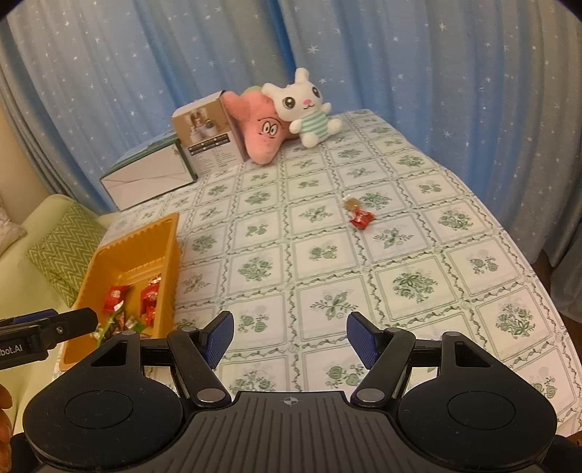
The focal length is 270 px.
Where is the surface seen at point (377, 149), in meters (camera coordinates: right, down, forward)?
(0.186, -0.219, 0.532)

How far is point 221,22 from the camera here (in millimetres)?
595

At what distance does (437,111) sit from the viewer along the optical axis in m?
0.716

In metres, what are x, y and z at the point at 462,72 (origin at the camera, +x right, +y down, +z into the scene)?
(0.527, -0.549, 0.570)

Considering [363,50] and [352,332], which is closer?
[352,332]

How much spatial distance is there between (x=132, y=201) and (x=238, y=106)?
15.66 inches

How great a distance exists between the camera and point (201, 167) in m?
0.665

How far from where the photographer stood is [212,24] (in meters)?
0.607

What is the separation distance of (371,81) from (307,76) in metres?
0.280

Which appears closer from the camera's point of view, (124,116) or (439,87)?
(439,87)

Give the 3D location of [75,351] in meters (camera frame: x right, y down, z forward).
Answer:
(-0.338, 0.156, 0.310)

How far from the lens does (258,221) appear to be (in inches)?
18.52

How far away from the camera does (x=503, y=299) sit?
0.245 metres

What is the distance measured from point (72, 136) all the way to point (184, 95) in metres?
0.716

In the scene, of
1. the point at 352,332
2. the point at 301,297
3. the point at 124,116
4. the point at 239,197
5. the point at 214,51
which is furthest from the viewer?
the point at 124,116

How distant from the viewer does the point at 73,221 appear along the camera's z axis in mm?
1053

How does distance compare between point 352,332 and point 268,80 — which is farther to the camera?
point 268,80

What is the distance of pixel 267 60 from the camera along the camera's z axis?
64.1 cm

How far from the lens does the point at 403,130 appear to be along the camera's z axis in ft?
2.647

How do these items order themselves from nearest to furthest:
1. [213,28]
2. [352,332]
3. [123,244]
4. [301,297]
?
[352,332]
[301,297]
[123,244]
[213,28]

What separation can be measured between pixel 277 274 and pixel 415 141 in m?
0.765

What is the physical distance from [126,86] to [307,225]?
94.3cm

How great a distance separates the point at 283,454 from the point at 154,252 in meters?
0.505
